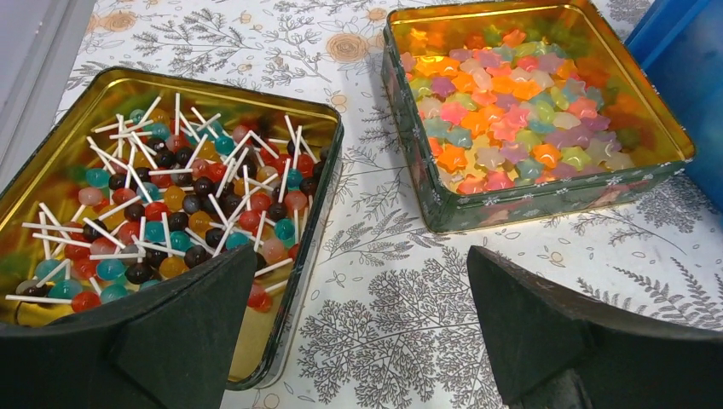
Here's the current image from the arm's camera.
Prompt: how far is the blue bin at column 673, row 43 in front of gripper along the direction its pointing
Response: 17.2 cm

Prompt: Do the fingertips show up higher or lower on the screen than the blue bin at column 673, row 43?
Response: lower

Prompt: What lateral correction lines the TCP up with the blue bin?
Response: right by 22.1 cm

